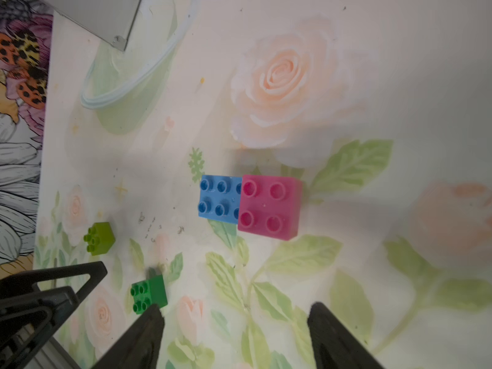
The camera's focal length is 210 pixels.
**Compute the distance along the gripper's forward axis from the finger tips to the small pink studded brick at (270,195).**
Roughly 4.2cm.

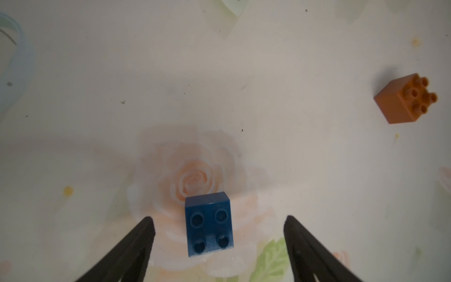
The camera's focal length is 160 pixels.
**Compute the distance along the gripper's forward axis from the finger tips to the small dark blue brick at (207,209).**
Roughly 1.2cm.

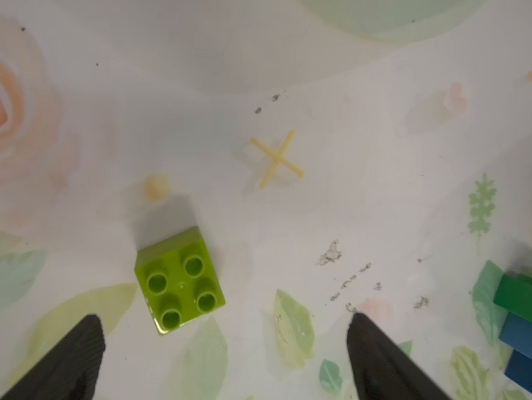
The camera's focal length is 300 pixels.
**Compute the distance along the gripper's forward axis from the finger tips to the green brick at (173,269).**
Roughly 3.4cm.

